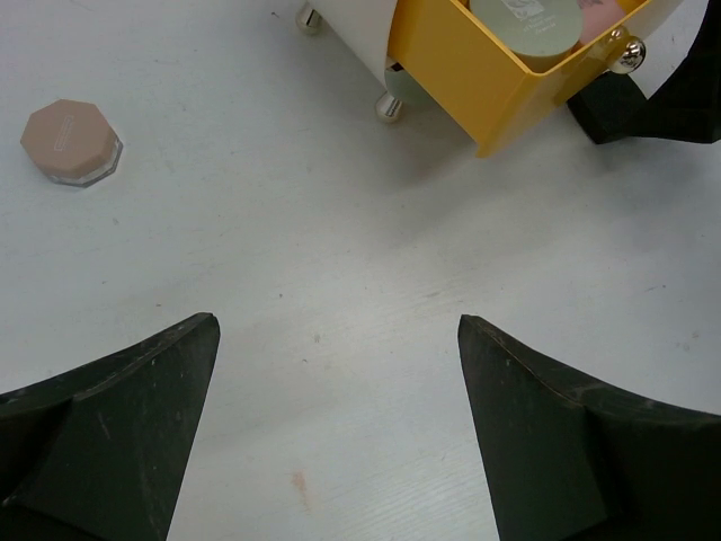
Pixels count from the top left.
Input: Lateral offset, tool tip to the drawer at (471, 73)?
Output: right: 7.5 centimeters
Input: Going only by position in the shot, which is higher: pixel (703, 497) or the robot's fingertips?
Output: the robot's fingertips
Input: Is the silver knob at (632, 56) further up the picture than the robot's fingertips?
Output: yes
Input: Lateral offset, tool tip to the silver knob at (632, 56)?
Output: right: 18.7 centimeters
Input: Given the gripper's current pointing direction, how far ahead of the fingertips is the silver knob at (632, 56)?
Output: 21.0 centimeters
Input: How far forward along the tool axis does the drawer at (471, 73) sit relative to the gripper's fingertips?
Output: 17.6 centimeters
